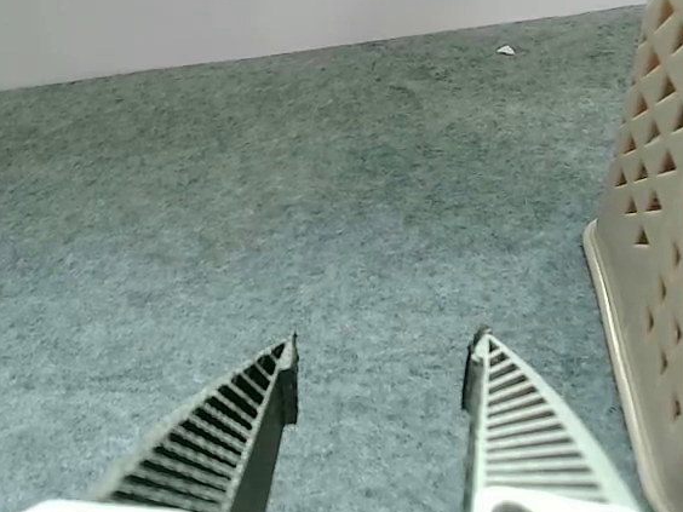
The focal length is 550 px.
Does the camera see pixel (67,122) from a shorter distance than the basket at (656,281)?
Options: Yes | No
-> No
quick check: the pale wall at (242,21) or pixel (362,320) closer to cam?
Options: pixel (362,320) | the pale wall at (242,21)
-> pixel (362,320)
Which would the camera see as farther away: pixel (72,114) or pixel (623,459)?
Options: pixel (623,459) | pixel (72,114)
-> pixel (72,114)
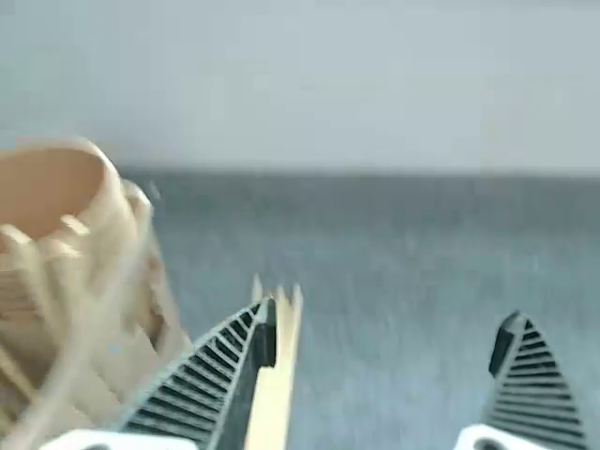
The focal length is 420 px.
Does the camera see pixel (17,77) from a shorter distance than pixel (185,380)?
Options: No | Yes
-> No
